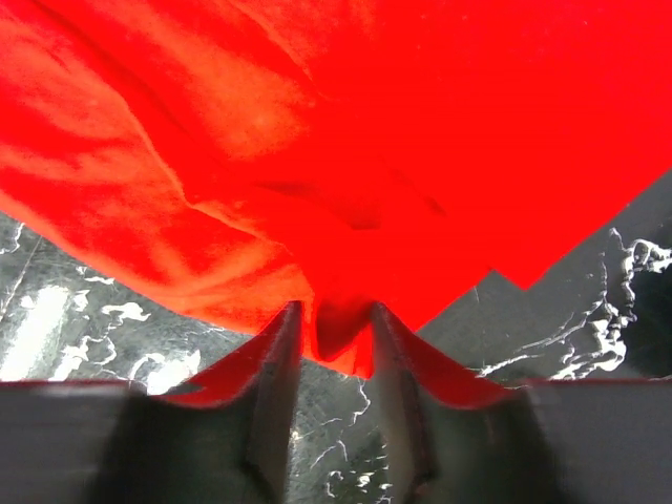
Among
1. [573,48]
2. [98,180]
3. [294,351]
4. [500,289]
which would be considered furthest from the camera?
[500,289]

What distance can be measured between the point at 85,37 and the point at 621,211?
9.07 inches

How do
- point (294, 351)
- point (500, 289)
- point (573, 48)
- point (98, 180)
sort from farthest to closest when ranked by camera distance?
1. point (500, 289)
2. point (98, 180)
3. point (573, 48)
4. point (294, 351)

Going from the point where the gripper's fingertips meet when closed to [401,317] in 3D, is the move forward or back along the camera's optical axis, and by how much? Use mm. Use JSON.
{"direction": "forward", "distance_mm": 42}

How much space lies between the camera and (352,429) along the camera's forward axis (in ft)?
0.765

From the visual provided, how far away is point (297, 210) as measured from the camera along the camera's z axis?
0.560 ft

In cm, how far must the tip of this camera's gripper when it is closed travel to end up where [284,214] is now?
4.7

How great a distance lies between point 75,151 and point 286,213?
0.307 feet

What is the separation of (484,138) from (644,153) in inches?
2.65

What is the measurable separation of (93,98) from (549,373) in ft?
0.809

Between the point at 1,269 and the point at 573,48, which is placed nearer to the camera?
the point at 573,48

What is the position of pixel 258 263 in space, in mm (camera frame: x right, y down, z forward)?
(-35, 3, 178)

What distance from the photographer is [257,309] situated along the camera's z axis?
0.195 m

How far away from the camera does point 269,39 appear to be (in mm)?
154

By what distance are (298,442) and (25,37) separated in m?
0.179

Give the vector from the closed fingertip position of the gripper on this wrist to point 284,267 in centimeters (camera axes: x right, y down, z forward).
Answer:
(-2.3, -1.5, 3.1)

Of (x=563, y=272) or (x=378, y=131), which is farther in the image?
(x=563, y=272)

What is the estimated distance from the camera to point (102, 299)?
209mm

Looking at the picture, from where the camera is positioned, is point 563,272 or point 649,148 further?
point 563,272

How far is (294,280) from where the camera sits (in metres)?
0.185

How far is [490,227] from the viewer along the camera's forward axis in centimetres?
17.9

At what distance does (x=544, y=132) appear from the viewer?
0.544ft

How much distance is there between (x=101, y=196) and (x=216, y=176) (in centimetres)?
5.4

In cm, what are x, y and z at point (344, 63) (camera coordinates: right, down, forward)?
(0.2, -7.4, 15.6)

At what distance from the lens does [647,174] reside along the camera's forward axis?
0.561 ft

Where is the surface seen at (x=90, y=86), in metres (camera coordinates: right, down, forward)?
(-0.097, -0.066, 0.158)

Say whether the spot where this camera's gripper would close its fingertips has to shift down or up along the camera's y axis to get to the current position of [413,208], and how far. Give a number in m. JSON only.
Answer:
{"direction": "up", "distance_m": 0.040}
